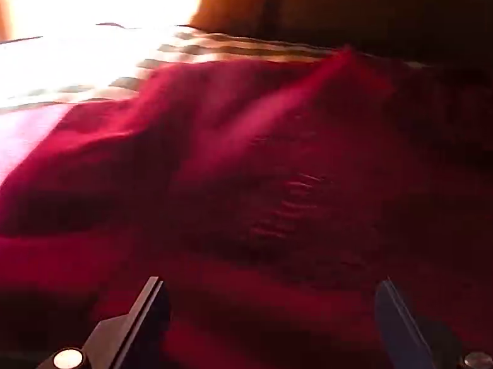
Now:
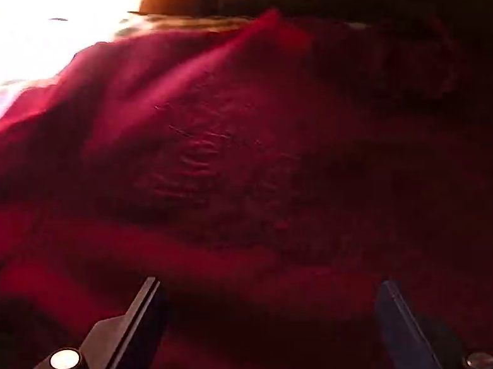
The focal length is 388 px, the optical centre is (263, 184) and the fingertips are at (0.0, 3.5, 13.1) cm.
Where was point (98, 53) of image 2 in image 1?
[180, 75]
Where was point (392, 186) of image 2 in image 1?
[446, 231]
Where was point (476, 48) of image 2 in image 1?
out of view
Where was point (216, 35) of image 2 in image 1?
[290, 66]
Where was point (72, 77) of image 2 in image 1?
[156, 99]
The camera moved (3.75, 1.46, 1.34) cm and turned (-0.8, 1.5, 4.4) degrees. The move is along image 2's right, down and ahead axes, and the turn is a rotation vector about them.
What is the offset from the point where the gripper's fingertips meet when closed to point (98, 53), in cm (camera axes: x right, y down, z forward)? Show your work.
Same point in image 1: (180, 75)
Lens distortion: too large to triangulate
Depth by eye ≈ 21.3 cm
Right of the camera ≈ -10.2 cm
Down from the camera ≈ -8.1 cm
From the fingertips = (right, down, depth) - fingertips = (-10.2, -8.1, 21.3) - (0.0, 3.5, 13.1) = (-10.2, -11.6, 8.2) cm
Between the fingers? no
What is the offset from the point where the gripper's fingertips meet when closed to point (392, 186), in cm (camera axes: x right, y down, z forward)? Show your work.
Same point in image 1: (446, 231)
Lens distortion: too large to triangulate
Depth by eye ≈ 16.2 cm
Right of the camera ≈ 5.6 cm
Down from the camera ≈ 0.1 cm
From the fingertips = (right, down, depth) - fingertips = (5.6, 0.1, 16.2) - (0.0, 3.5, 13.1) = (5.6, -3.4, 3.1) cm
Between the fingers? no
